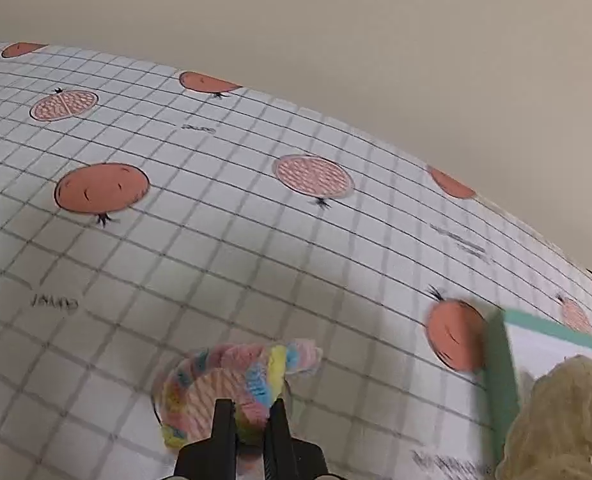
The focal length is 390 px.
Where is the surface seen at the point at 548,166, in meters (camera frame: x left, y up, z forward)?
(-0.323, 0.108, 0.422)

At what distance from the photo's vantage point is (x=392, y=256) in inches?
12.07

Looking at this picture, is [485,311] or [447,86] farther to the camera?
[447,86]

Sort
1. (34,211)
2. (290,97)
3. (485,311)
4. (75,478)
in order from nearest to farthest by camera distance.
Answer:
(75,478)
(34,211)
(485,311)
(290,97)

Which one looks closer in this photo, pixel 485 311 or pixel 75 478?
pixel 75 478

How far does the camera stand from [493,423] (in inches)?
9.00

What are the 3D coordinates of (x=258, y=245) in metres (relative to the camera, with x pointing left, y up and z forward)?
(0.026, -0.004, 0.271)

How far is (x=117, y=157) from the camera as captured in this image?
0.294 meters

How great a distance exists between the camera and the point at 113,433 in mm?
159

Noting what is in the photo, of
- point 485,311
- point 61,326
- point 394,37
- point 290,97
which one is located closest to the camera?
point 61,326

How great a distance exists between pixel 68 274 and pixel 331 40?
36.7cm

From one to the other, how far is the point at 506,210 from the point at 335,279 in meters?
0.321

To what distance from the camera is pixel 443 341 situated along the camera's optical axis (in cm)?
26.5

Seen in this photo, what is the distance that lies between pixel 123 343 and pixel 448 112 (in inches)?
16.26

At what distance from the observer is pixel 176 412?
0.139 meters

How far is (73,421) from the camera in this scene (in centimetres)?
15.6

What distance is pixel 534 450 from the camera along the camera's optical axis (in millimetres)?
101

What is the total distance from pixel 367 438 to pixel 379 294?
106mm

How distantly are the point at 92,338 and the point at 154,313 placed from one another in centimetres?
3.9

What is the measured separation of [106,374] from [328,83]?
0.380m

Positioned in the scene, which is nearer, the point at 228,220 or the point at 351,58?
the point at 228,220

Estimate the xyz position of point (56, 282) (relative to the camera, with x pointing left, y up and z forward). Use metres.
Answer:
(0.143, -0.021, 0.205)

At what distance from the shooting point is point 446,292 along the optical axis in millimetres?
300
